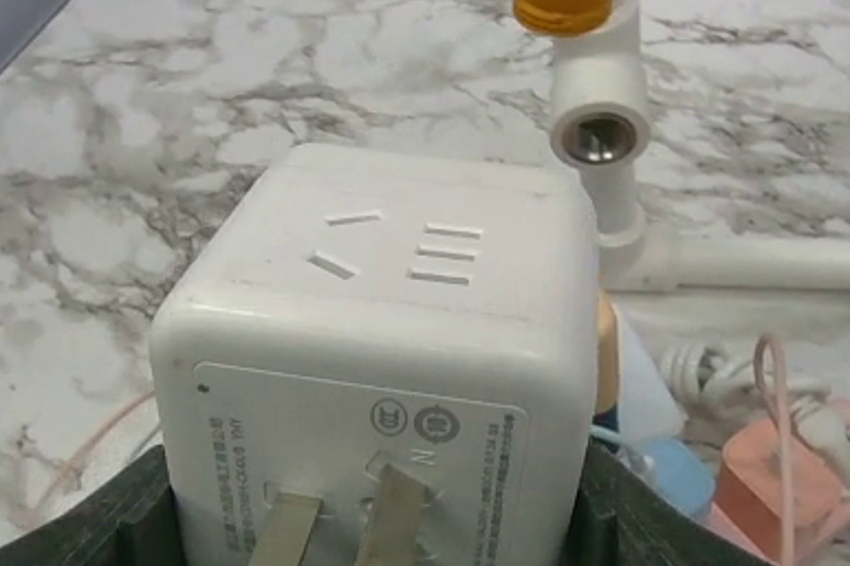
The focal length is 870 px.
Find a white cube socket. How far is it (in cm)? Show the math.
Position in the image: (375, 351)
Endpoints: (154, 382), (586, 428)
Size in the image = sqrt((586 - 154)**2 + (428 - 382)**2) = 434 px
True size ~ 5.4 cm
Distance from the camera = focal length * true size / size in the image = 870 * 5.4 / 434 = 10.8 cm
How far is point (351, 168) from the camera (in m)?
0.133
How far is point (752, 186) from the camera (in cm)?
48.2
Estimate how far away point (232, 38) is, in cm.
65.1
